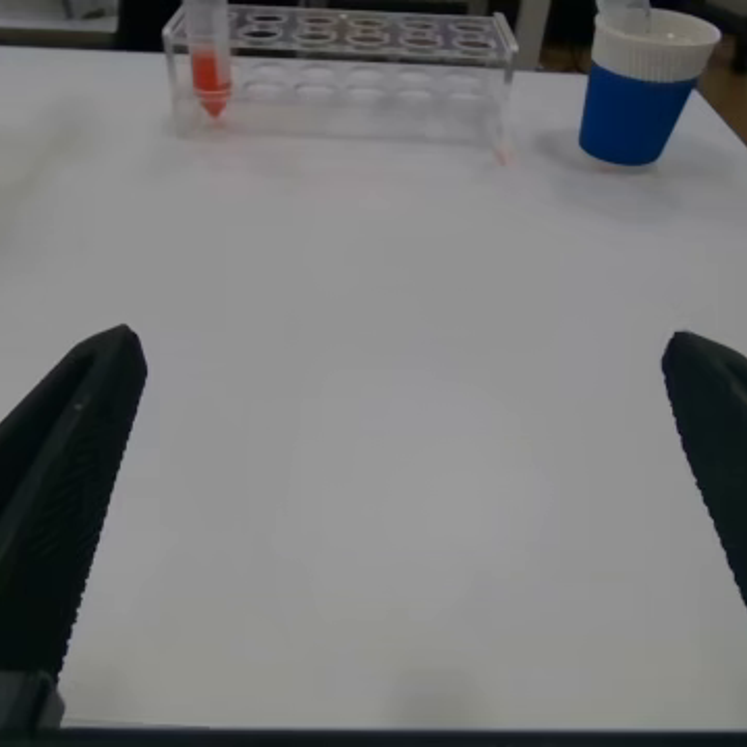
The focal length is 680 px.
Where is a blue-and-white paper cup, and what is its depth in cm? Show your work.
Location: (646, 69)
Edges: (589, 80), (688, 93)
Apparent size = sqrt((688 - 589)**2 + (93 - 80)**2) = 100 px
Physical size ~ 6.3 cm
Depth = focal length * physical size / apparent size = 680 * 6.3 / 100 = 42.8 cm
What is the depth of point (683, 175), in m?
0.480
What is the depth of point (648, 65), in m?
0.422
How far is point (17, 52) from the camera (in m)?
0.611
